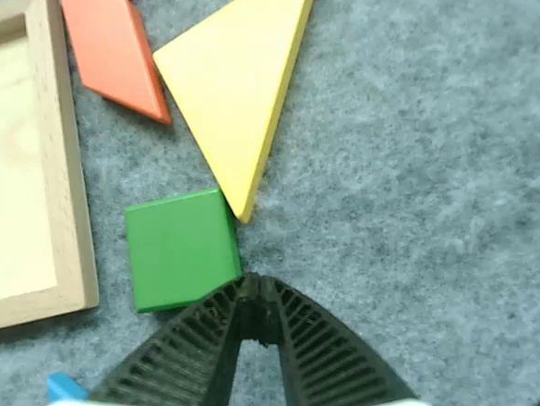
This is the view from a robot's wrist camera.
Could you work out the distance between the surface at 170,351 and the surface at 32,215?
8.7 cm
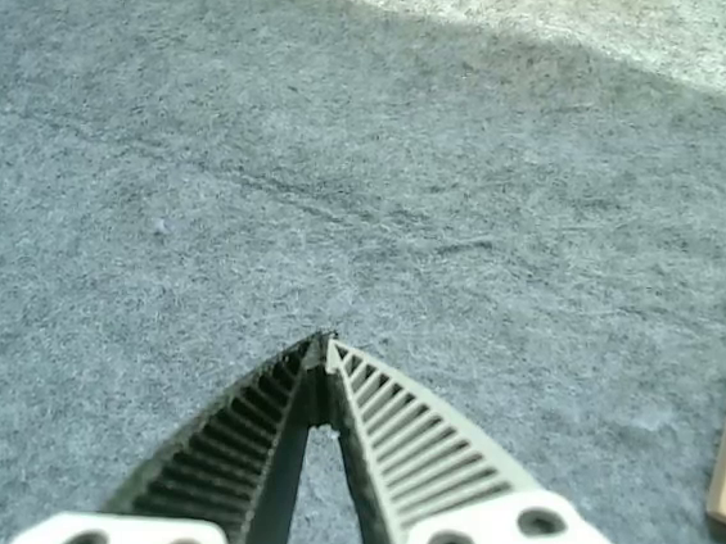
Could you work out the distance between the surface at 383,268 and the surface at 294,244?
3.6 cm
